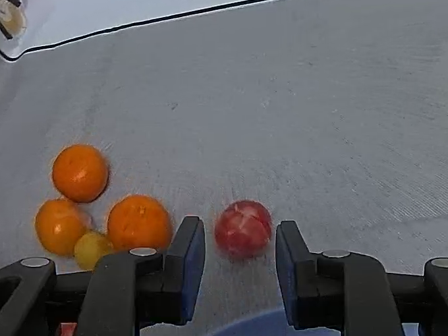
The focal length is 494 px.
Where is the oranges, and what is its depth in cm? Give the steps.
Pixel: (80, 172)
Edges: (59, 152), (102, 194)
Size in the image = √((102 − 59)² + (194 − 152)²) = 60 px
Real size ≈ 4.0 cm
Distance from the camera = focal length × real size / size in the image = 494 × 4.0 / 60 = 32.9 cm
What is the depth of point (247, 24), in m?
0.391
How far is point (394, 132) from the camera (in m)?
0.285
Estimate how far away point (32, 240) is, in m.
0.315
